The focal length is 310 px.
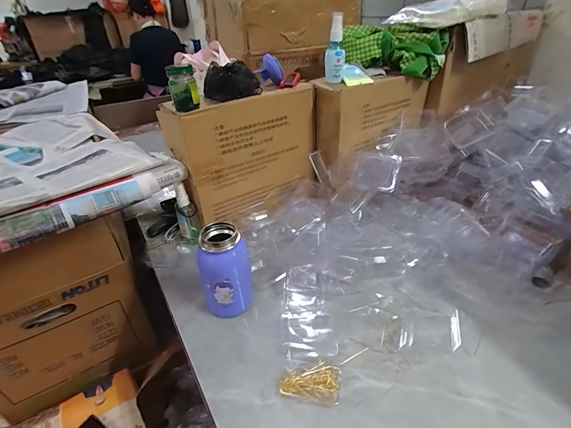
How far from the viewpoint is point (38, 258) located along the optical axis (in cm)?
56.7

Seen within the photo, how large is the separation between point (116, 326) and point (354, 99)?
2.328 ft

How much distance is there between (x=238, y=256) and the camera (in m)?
0.445

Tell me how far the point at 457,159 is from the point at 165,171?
0.600 m

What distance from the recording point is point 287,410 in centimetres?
38.0

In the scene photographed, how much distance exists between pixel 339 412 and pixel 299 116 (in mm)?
517

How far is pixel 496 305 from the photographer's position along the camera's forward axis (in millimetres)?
496

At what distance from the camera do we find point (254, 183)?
0.658 meters

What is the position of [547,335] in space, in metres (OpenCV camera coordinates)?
(0.380, 0.176, 0.455)

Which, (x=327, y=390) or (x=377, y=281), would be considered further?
(x=377, y=281)

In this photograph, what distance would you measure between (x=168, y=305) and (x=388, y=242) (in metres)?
0.417

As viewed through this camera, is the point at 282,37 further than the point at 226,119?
Yes

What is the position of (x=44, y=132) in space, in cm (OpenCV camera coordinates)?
(-69.1, -23.4, 89.9)

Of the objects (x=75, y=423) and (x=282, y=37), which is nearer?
(x=75, y=423)

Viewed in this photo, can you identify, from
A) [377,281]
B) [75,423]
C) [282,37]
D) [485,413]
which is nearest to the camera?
[485,413]

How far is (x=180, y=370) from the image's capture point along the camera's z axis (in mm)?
729

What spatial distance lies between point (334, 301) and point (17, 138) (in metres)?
0.983

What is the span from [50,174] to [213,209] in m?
0.316

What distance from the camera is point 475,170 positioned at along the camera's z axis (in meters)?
0.712

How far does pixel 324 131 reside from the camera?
26.66 inches

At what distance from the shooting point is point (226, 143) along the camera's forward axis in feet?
1.909

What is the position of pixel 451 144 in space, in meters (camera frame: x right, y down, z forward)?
(0.349, -0.146, 0.659)

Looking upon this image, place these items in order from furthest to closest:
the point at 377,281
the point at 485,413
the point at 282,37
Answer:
the point at 282,37 → the point at 377,281 → the point at 485,413
